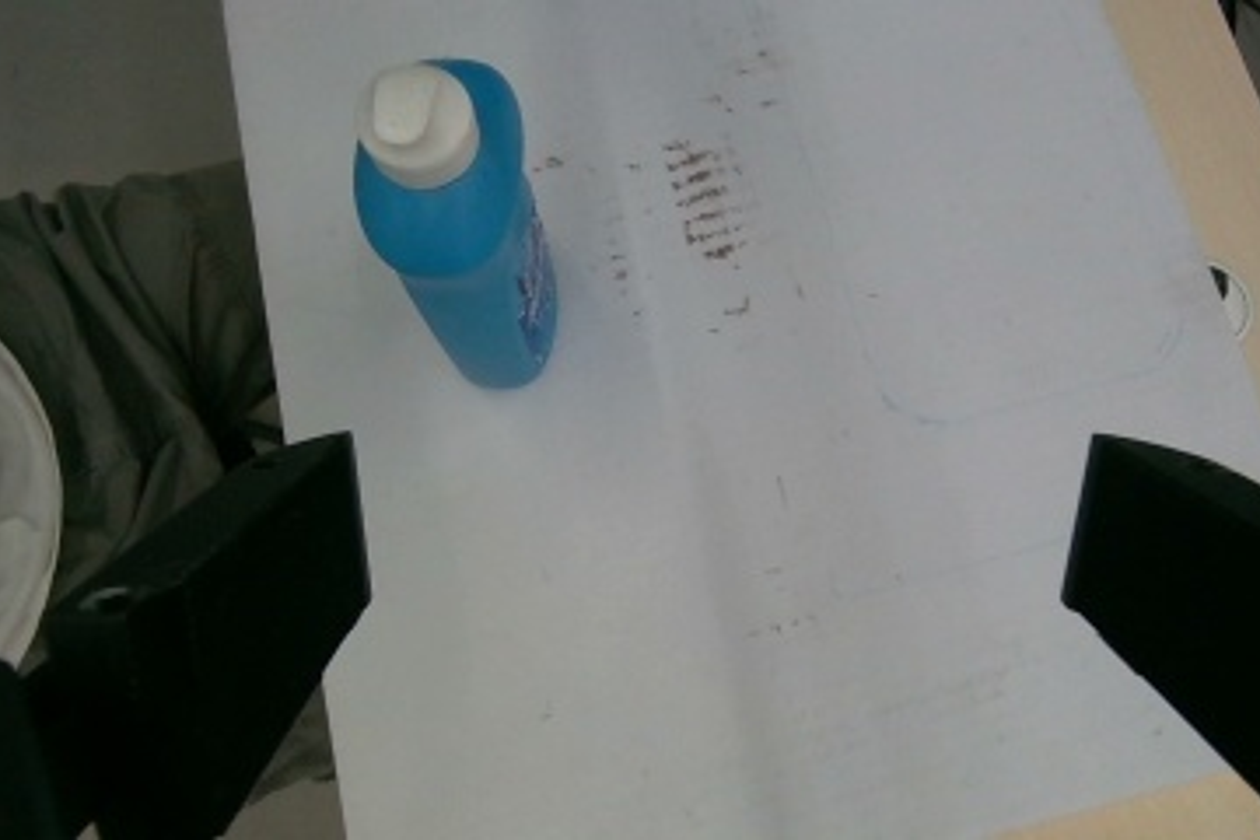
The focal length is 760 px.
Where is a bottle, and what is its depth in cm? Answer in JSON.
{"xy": [446, 204], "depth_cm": 22.8}
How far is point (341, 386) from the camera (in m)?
0.390
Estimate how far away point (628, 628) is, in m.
0.373
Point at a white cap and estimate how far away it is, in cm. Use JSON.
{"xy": [418, 131], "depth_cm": 20.3}
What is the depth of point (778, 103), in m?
0.429
